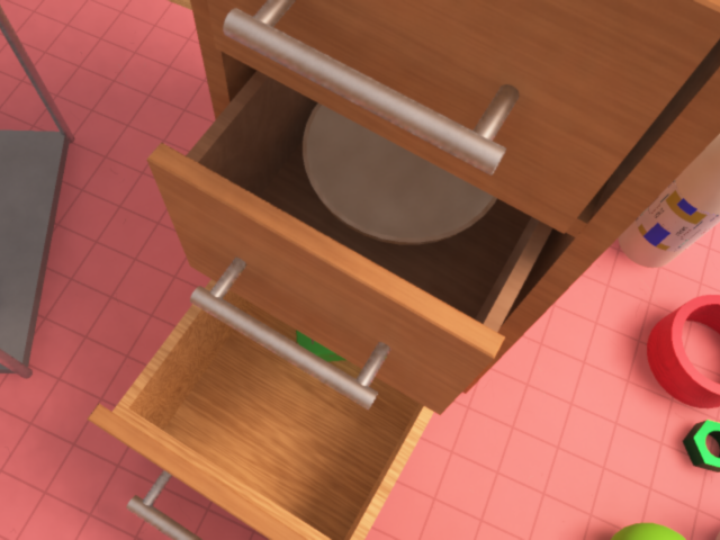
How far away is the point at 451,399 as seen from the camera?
389 millimetres

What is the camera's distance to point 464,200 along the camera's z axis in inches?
18.65

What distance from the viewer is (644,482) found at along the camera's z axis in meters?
0.591

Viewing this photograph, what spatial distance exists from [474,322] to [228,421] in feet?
1.058

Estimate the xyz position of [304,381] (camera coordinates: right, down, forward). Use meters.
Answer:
(-0.049, 0.098, 0.586)

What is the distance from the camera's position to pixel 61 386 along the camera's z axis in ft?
1.925

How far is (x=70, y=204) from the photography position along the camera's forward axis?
0.656 m

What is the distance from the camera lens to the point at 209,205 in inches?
13.32

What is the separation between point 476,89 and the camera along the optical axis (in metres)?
0.263

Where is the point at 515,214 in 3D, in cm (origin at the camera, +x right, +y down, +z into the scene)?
(11.3, -4.0, 48.9)

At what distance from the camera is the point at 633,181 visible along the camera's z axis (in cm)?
27.6

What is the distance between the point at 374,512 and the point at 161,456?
143 millimetres

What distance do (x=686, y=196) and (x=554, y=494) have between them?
27.7 cm

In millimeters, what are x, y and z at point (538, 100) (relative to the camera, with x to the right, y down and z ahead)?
(66, -63, 251)

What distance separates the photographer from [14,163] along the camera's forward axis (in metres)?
0.653
